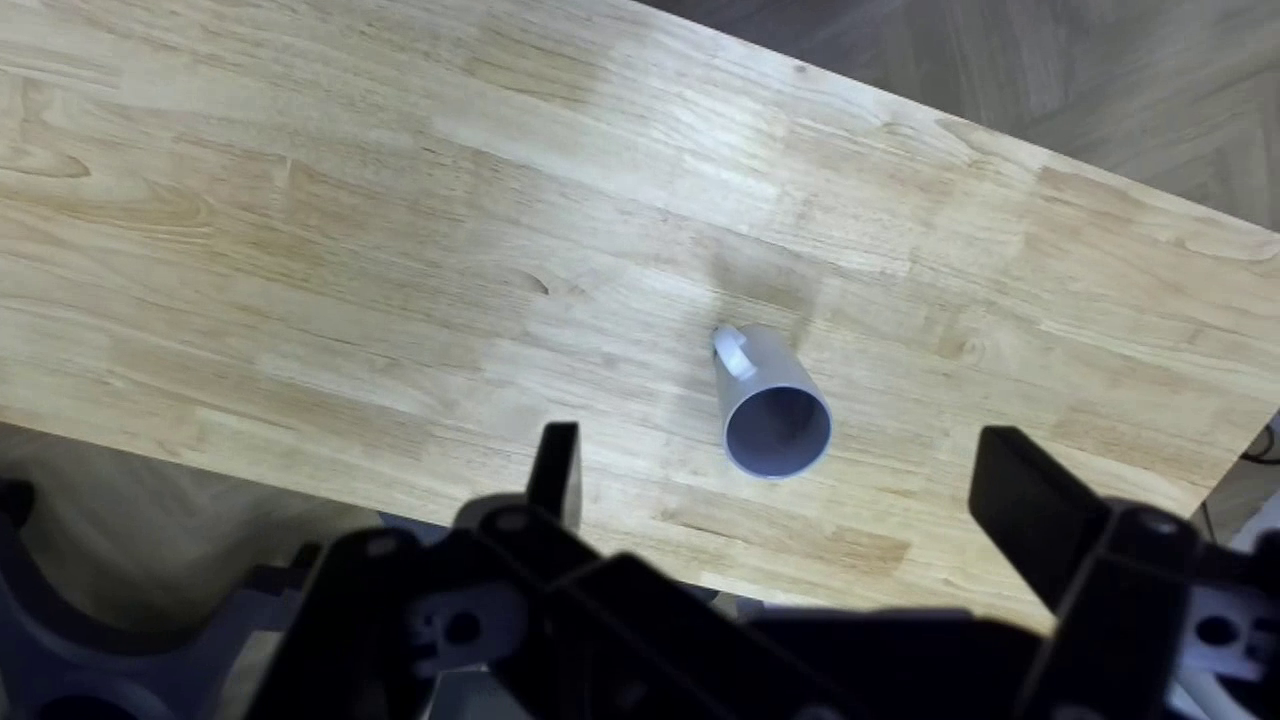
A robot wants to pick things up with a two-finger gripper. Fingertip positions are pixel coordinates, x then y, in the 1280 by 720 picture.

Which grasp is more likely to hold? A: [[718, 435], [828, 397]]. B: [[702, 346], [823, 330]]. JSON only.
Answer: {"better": "A", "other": "slips"}

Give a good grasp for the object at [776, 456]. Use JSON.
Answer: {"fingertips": [[713, 403], [829, 393]]}

